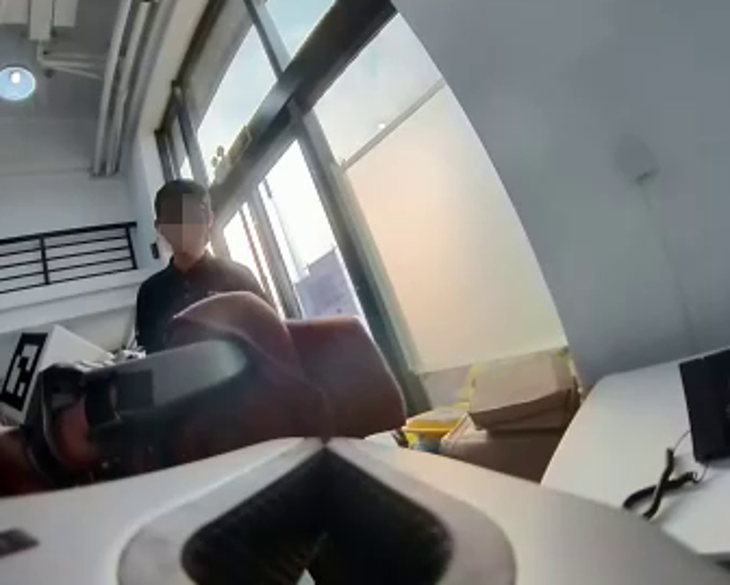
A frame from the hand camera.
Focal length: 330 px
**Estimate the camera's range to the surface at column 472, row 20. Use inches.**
approx. 33.7 inches

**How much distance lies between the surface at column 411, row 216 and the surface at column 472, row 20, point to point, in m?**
approx. 0.887 meters

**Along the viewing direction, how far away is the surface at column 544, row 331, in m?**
approx. 1.288 meters

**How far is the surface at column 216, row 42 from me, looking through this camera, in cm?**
approx. 249.4 centimeters

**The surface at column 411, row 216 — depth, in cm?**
approx. 158.1 centimeters

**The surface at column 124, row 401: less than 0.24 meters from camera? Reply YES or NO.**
YES

